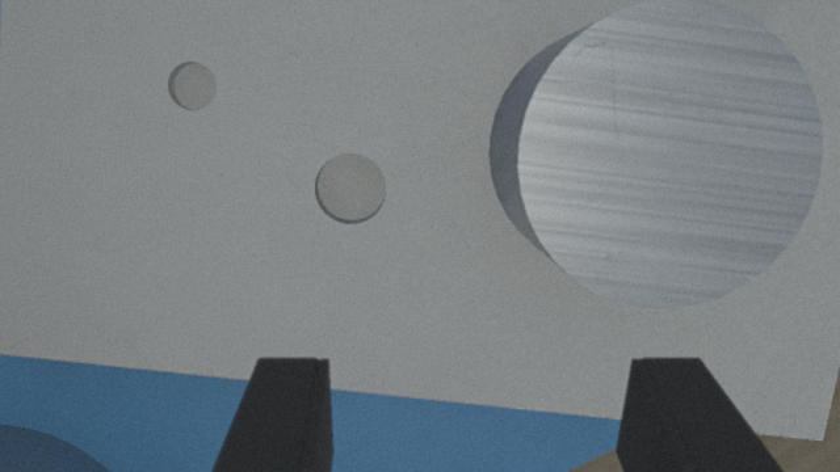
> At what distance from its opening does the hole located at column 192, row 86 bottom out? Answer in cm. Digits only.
0.5
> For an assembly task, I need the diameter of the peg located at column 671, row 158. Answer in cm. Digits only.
5.2
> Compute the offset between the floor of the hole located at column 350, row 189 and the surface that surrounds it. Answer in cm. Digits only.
0.7
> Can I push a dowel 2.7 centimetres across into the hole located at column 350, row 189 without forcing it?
no
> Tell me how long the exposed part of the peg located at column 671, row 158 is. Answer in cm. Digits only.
3.5
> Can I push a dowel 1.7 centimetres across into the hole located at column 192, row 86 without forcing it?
no
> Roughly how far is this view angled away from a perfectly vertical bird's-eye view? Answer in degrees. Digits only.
9
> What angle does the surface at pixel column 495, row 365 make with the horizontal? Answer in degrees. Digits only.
0
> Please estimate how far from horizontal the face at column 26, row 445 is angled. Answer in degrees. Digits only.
86
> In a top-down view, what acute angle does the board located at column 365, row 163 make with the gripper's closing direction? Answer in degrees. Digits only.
7
